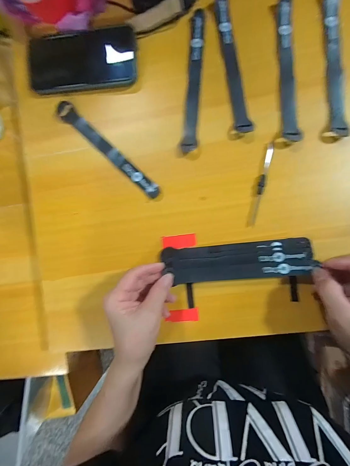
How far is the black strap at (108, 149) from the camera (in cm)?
33.7
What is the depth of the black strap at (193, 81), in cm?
32.6
